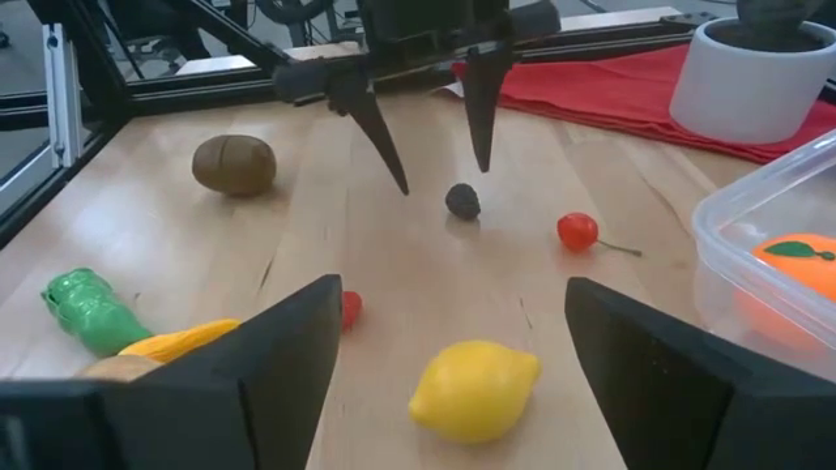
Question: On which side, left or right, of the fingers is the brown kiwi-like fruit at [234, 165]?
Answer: Left.

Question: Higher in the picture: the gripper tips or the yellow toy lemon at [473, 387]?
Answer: The gripper tips are higher in the picture.

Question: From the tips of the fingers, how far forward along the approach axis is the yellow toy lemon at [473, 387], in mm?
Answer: Looks like 48 mm.

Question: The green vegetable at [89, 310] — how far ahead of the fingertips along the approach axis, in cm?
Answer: Approximately 11.8 cm.

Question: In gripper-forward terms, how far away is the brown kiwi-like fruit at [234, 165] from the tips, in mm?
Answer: 240 mm in the pointing direction.

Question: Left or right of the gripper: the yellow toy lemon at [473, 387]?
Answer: Pretty sure it's right.

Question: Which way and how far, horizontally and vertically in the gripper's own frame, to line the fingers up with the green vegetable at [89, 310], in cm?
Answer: Aligning the claw with the green vegetable at [89, 310] in gripper coordinates takes 20.3 cm left and 7.4 cm down.

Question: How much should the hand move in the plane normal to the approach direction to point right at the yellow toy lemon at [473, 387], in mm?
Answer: It's 13 mm right and 68 mm down in the gripper's frame.

